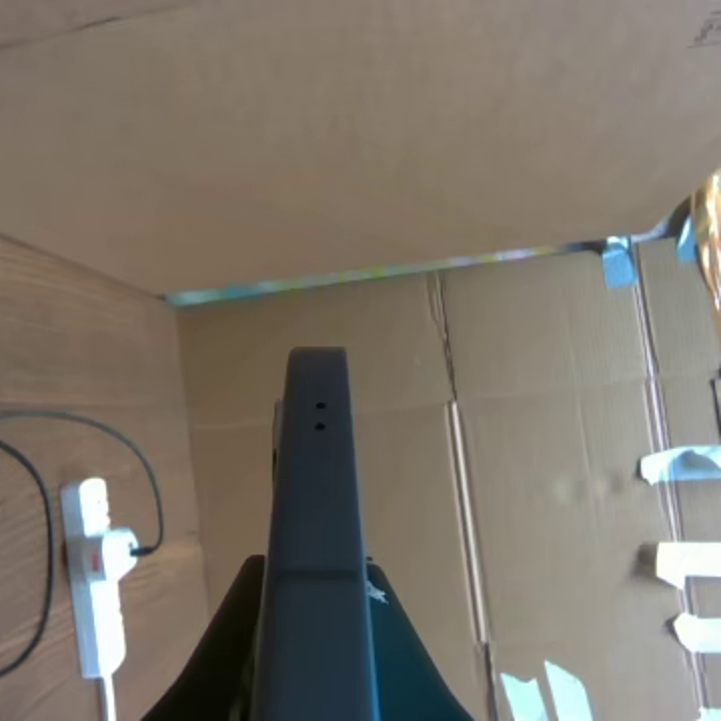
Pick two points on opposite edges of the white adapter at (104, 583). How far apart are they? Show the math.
True size ~ 20.7 cm
Edges: (94, 478), (114, 670)
Size in pixels = sqrt((114 - 94)**2 + (670 - 478)**2) = 193 px
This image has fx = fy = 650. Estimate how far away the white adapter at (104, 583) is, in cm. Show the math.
Depth = focal length * true size / size in pixels = 650 * 20.7 / 193 = 69.7 cm
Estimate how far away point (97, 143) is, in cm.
46.2
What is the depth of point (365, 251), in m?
0.868
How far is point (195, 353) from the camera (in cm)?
109.1
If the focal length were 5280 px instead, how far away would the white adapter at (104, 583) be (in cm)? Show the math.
Depth = focal length * true size / size in pixels = 5280 * 20.7 / 193 = 566.3 cm
